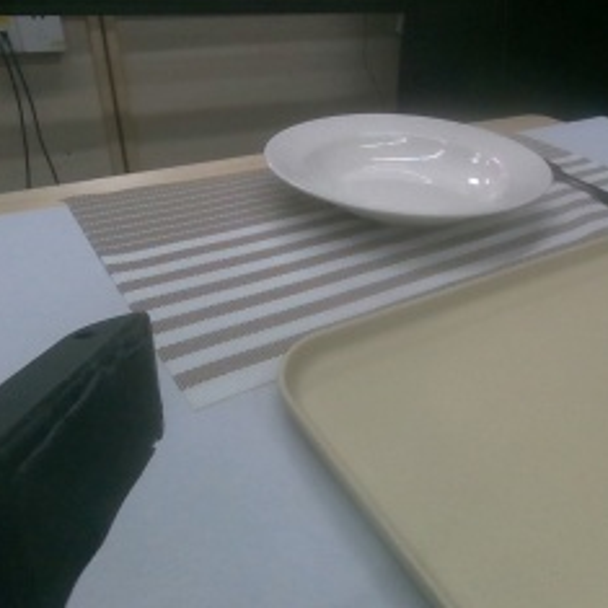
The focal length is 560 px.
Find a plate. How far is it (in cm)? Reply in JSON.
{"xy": [404, 161], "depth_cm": 48.3}
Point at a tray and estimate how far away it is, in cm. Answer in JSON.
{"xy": [542, 376], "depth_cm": 26.8}
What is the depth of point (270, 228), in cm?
38.3
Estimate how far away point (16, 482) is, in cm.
5.8
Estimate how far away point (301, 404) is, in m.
0.239
